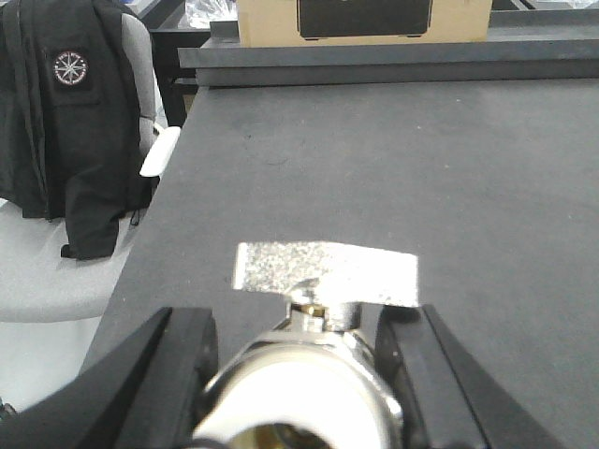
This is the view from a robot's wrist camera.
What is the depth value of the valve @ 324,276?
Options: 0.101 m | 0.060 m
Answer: 0.101 m
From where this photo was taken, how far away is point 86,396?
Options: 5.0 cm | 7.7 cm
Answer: 7.7 cm
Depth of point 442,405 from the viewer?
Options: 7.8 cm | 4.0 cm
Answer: 7.8 cm
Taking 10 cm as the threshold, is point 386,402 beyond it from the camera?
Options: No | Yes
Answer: No
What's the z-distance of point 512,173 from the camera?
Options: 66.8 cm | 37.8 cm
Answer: 66.8 cm
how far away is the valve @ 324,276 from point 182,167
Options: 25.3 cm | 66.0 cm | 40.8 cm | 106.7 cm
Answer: 66.0 cm
